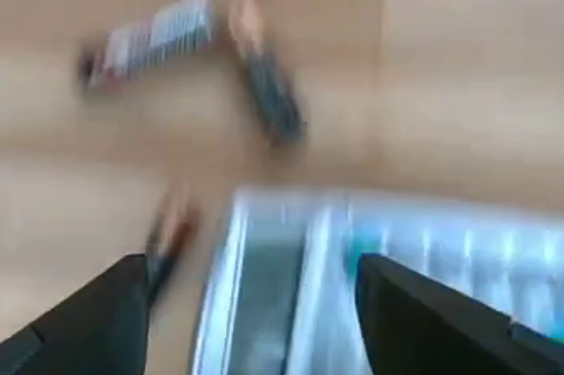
The lateral and vertical move bringing the gripper in line with the battery @ (141, 46) is 0.036 meters to the left and 0.032 meters up.
Looking down the gripper's axis, the fingertips are behind the battery @ (141, 46) by 0.106 meters.
